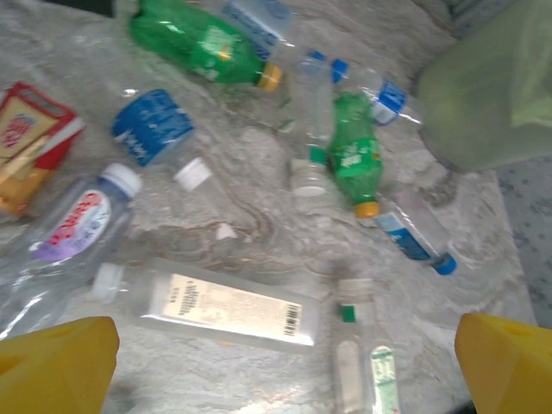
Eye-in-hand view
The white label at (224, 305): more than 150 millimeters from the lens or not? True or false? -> true
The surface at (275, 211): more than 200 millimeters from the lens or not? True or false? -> true
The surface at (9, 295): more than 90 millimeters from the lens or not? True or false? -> true
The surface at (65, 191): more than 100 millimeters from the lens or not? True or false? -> true
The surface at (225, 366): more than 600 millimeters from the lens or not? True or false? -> false
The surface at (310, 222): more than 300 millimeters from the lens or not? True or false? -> true
